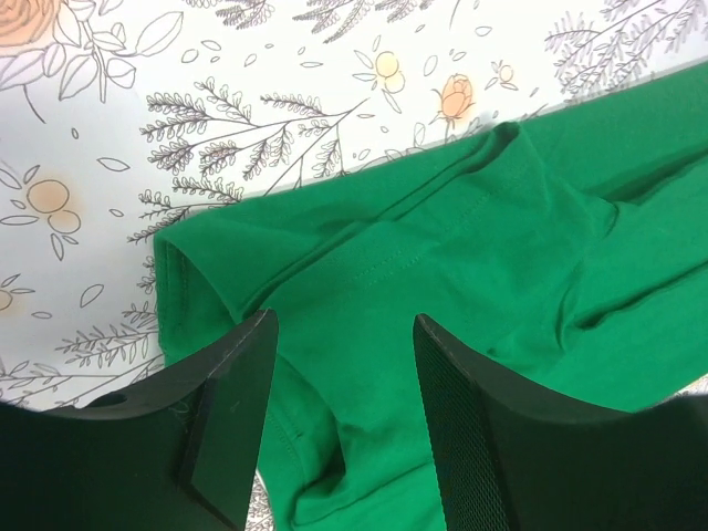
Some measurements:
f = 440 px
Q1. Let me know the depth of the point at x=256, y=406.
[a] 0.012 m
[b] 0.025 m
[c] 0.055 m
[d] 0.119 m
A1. d

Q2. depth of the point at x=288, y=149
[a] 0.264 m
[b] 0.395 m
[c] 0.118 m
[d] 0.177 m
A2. d

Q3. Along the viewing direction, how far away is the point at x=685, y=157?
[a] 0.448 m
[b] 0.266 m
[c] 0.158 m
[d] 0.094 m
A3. b

